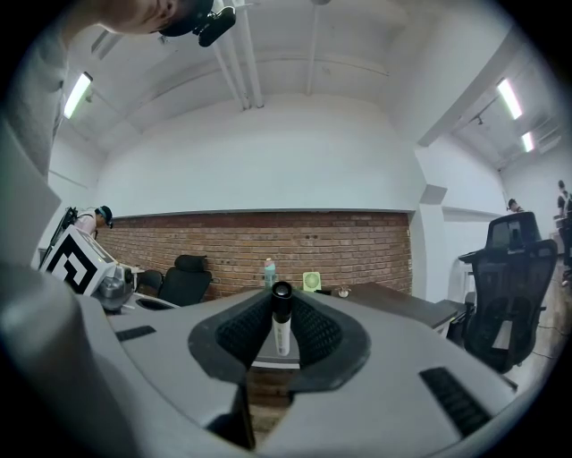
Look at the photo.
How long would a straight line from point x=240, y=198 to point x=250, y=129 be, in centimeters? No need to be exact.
Roughly 84 cm in a straight line.
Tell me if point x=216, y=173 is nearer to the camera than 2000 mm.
yes
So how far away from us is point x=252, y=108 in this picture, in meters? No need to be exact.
Approximately 1.37 m.
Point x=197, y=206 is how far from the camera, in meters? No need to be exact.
The depth is 1.15 m.
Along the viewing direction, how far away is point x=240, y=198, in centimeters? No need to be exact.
114 cm, roughly.
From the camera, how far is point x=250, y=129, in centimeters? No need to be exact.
129 cm or so.
